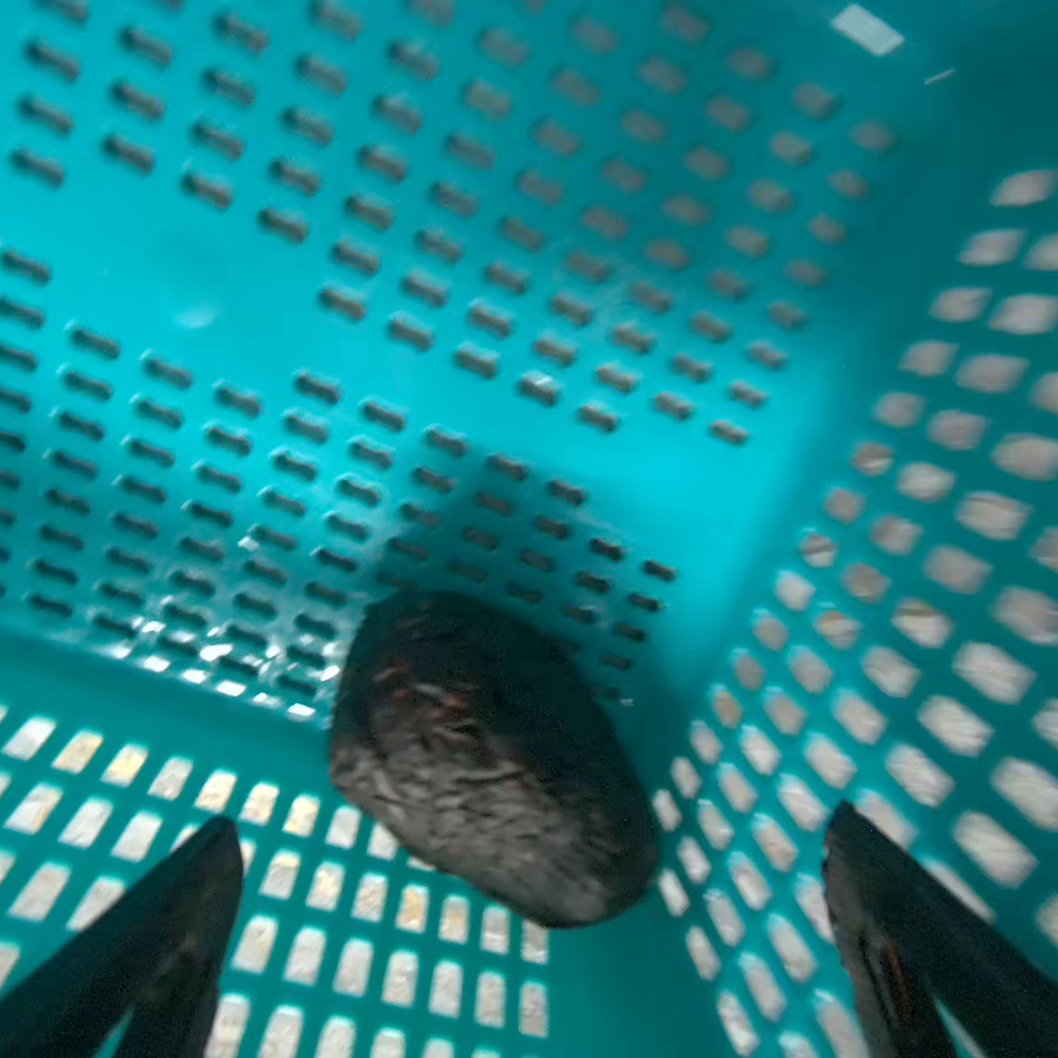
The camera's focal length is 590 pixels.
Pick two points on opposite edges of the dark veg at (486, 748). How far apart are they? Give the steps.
True size: about 8.0 cm
Edge pixels: (344, 670), (659, 844)
Size in the image = sqrt((659 - 344)^2 + (844 - 670)^2) = 360 px
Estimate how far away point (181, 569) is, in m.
0.144
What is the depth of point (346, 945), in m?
0.139
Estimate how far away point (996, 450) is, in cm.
11.0
